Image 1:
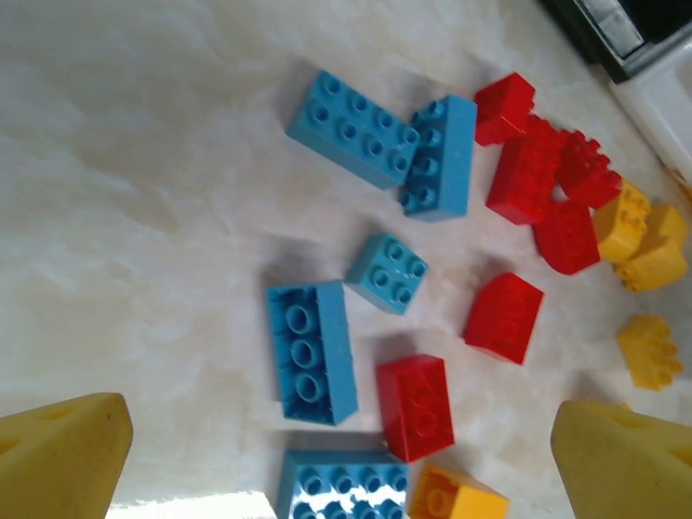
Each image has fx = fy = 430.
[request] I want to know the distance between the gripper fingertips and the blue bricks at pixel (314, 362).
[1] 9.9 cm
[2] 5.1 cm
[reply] [1]
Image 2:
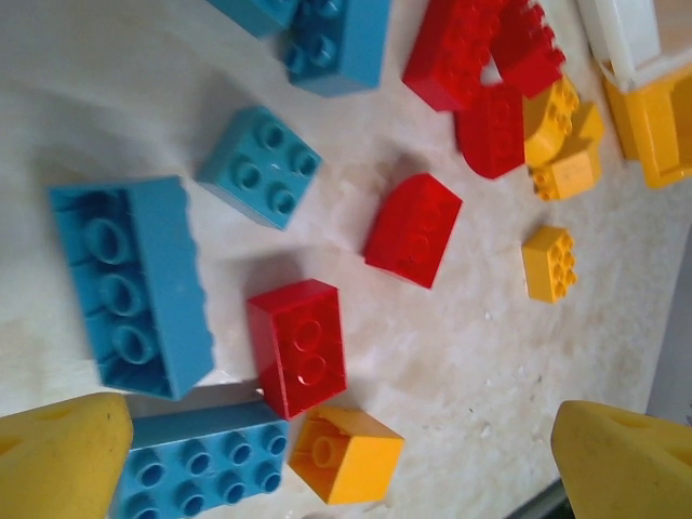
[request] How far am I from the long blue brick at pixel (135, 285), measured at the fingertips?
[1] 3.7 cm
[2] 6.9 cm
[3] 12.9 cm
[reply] [2]
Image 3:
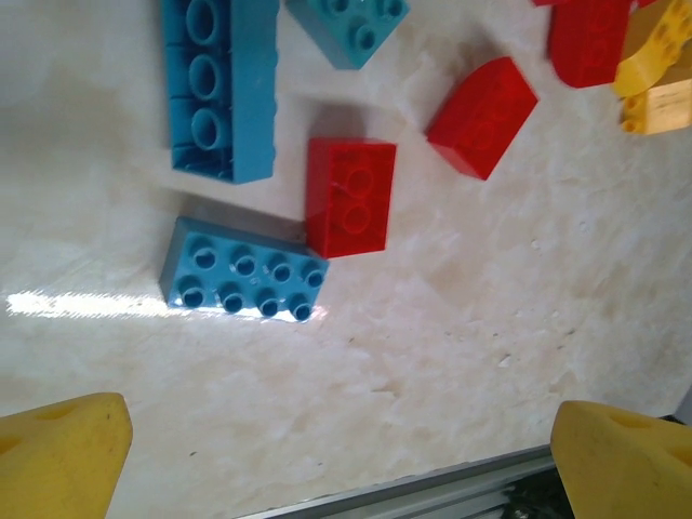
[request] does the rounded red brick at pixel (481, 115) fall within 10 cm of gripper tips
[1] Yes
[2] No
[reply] [2]
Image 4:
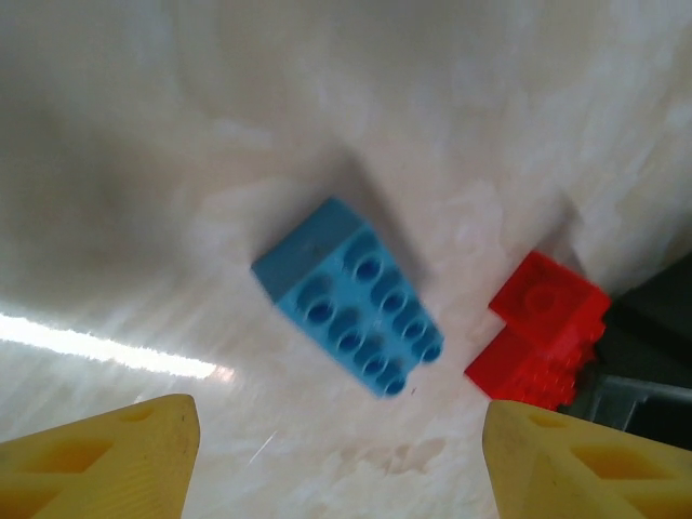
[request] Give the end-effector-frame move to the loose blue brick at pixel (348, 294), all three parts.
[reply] Right 0.2 cm; up 1.5 cm; forward 2.9 cm
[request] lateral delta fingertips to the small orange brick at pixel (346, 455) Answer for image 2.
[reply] Right 0.2 cm
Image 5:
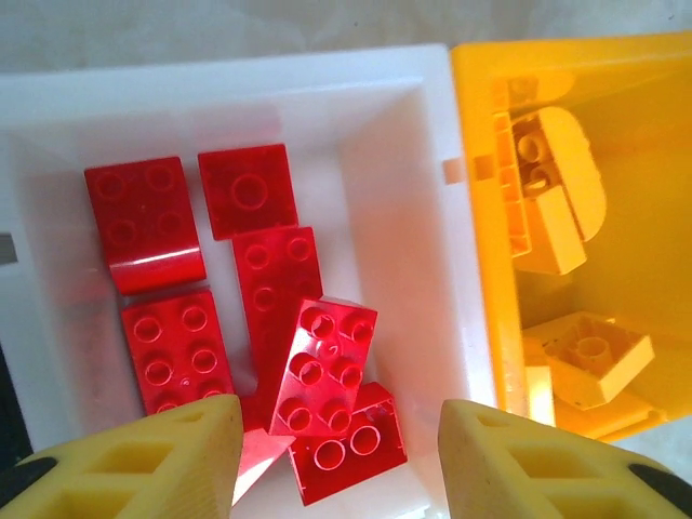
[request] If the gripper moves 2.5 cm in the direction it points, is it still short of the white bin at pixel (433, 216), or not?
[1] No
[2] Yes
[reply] [2]
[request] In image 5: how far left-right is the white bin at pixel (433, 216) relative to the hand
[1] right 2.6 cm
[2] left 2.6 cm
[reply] [1]
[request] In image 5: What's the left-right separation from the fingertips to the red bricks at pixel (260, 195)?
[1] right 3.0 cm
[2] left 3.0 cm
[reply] [2]
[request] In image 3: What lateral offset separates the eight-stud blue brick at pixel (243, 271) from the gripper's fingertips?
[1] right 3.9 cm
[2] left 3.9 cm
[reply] [2]
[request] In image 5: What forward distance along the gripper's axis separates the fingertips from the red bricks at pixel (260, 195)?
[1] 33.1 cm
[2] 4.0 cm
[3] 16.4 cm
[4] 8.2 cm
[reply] [4]
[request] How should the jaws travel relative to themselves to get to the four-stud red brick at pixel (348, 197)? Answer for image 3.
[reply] Right 0.2 cm; up 1.8 cm; forward 10.3 cm
